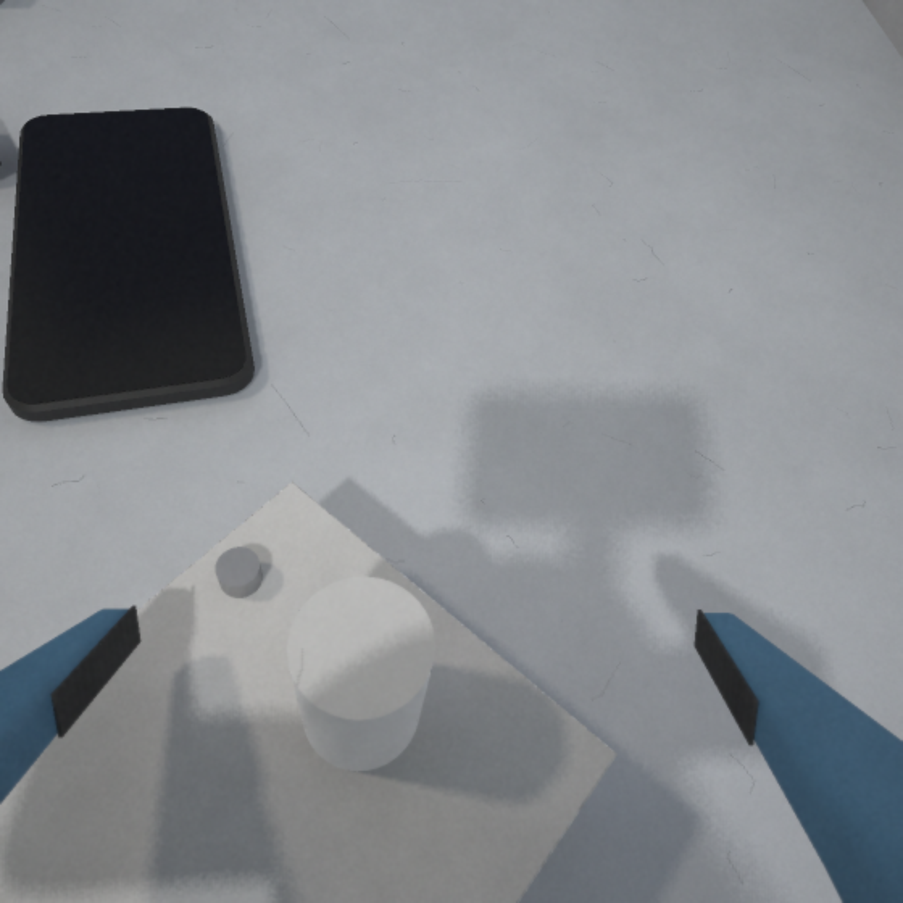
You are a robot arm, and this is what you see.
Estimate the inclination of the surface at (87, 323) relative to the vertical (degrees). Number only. 90
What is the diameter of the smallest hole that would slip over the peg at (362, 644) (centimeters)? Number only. 2.4
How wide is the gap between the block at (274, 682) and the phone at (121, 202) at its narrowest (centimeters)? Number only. 6.3
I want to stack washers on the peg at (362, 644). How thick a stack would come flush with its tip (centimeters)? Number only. 3.7
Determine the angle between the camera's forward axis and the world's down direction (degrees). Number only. 35
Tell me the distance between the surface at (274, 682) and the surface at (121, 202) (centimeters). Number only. 20.8
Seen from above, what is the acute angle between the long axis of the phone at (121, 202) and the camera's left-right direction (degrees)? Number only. 75
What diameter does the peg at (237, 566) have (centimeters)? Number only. 0.9
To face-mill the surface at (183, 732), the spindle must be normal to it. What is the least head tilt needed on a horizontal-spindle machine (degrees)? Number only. 90
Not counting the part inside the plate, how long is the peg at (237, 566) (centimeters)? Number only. 0.6
